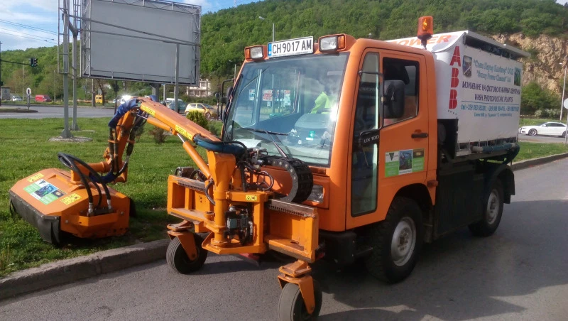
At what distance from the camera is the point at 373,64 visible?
4.40 meters

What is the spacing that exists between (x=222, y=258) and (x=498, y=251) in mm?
3657

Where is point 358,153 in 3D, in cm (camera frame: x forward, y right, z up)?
(421, 65, 7)

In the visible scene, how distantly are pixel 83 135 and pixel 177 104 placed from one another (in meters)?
4.98

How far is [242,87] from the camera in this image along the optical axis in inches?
205

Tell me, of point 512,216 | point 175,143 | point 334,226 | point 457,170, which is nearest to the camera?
point 334,226

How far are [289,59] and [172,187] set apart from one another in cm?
174

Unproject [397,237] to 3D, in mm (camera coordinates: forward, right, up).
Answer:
(4824, 1131, -769)

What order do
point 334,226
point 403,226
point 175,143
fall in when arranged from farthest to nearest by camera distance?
point 175,143, point 403,226, point 334,226

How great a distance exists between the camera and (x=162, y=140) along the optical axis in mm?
14914

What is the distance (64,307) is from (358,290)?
2764mm

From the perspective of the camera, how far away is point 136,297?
453 cm

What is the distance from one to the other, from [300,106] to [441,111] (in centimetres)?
184

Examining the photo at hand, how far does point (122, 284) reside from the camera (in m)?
4.84

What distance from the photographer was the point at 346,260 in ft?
13.5

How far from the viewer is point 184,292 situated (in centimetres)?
471

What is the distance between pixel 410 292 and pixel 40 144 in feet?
36.3

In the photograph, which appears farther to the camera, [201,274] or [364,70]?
[201,274]

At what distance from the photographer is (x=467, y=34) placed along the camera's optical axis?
5672mm

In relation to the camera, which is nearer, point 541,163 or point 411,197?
point 411,197

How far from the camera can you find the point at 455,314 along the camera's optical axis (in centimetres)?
440

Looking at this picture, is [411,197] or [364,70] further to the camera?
[411,197]

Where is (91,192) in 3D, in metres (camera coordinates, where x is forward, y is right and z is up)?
(5.10, -2.03, -0.34)
